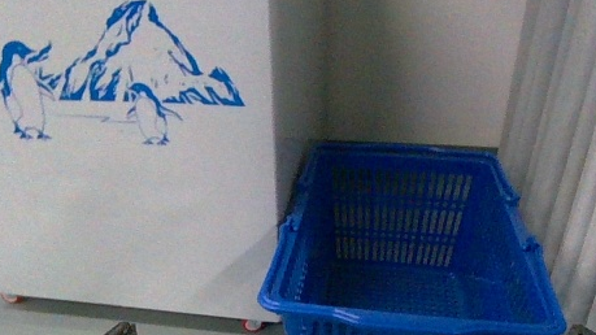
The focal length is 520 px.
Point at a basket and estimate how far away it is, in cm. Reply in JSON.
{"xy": [434, 288], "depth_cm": 96.0}
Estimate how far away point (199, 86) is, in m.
0.631
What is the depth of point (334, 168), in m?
0.929
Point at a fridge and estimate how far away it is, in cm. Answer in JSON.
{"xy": [111, 70], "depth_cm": 63.3}
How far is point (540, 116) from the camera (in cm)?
84.2
